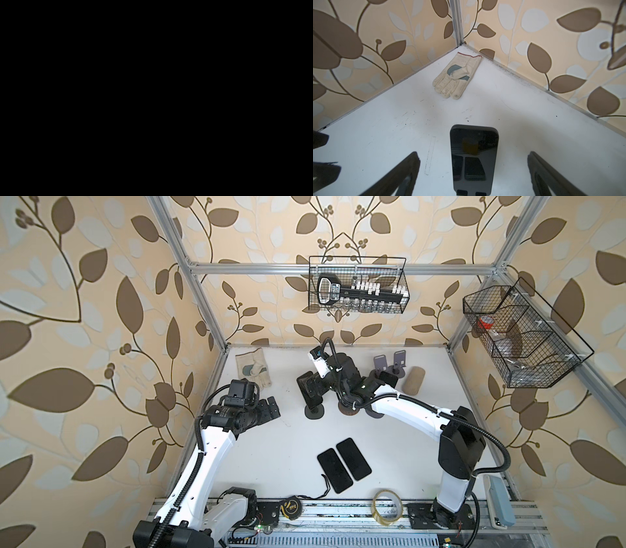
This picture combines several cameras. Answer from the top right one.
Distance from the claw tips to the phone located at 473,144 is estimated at 3 inches.
